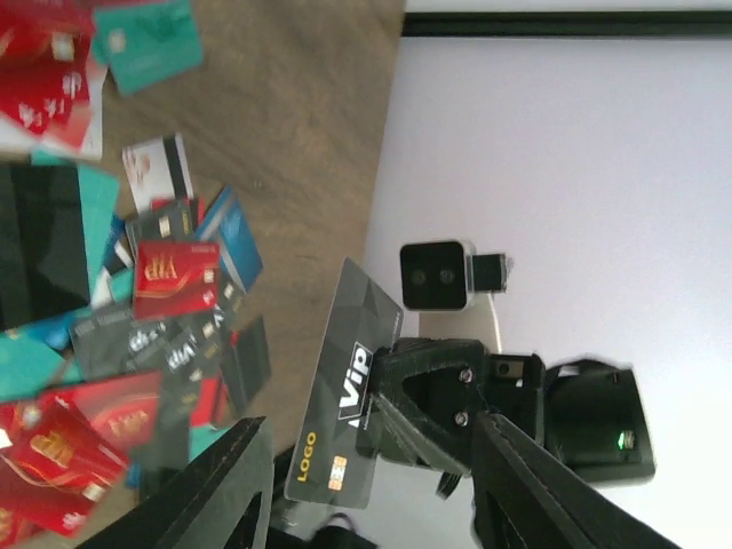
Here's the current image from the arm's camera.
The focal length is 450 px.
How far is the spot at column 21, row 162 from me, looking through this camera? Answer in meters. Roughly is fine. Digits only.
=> 0.22
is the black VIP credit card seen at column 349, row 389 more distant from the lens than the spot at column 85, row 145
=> nope
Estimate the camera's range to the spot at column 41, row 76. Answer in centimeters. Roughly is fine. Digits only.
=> 22
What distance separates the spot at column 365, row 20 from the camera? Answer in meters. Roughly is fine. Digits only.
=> 0.60
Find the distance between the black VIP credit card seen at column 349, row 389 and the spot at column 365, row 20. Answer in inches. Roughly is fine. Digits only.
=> 23
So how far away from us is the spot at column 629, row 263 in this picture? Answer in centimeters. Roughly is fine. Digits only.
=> 68
